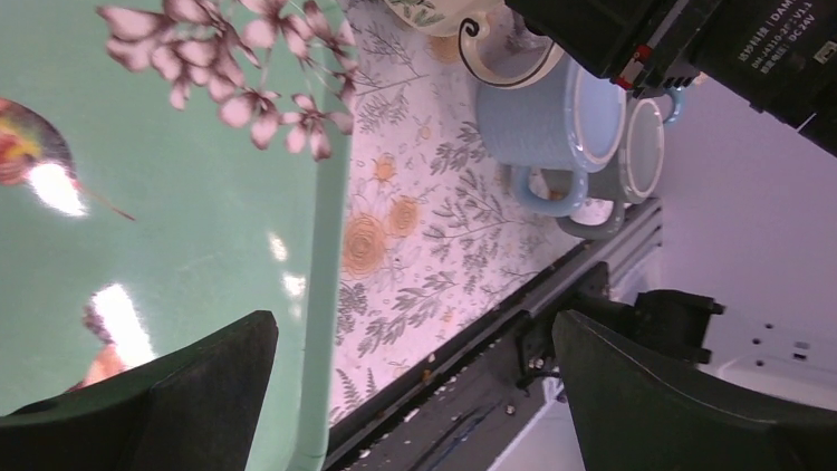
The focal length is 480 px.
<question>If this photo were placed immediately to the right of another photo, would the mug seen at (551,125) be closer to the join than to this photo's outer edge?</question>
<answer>No</answer>
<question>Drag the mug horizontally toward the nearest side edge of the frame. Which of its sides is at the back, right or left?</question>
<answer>Left</answer>
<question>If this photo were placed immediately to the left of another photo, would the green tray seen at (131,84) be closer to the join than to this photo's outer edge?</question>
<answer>No</answer>
